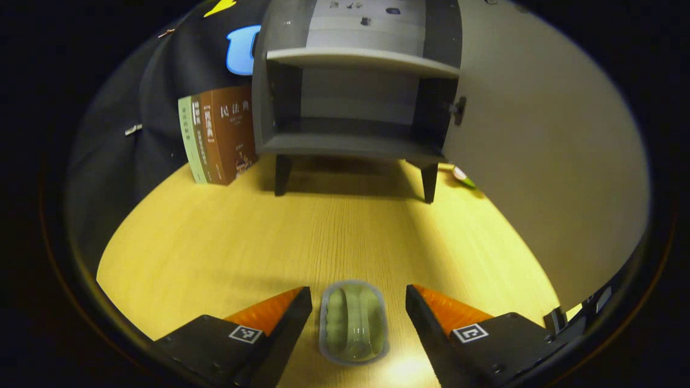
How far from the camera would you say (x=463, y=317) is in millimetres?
75

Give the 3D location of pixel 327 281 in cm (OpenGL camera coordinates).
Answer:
(-2.4, -13.2, -23.5)

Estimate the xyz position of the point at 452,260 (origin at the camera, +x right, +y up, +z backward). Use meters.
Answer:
(0.174, -0.122, -0.264)

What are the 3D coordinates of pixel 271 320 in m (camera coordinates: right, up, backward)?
(-0.045, -0.084, -0.086)

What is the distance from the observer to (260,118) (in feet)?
0.95

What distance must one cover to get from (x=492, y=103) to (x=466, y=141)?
85 millimetres

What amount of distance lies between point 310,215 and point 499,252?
0.37 m

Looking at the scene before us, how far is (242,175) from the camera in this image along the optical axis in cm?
47.0

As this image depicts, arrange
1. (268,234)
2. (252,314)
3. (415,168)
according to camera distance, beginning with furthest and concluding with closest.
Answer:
(415,168) → (268,234) → (252,314)

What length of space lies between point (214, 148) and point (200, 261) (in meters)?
0.28

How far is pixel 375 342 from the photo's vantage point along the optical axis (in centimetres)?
15.1

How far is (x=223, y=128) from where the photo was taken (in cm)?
36.8

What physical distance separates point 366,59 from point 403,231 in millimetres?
355

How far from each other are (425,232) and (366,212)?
0.12 meters

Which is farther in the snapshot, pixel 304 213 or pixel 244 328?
pixel 304 213

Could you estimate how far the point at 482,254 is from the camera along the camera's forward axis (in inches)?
10.57

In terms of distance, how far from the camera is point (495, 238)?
0.985 ft

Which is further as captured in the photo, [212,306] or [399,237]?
[399,237]

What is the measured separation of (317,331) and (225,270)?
0.546 ft

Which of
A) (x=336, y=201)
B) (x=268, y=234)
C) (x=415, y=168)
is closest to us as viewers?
(x=268, y=234)

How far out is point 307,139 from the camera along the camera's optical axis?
13.95 inches

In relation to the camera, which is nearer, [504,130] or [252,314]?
[252,314]

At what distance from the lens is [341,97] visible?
506 mm
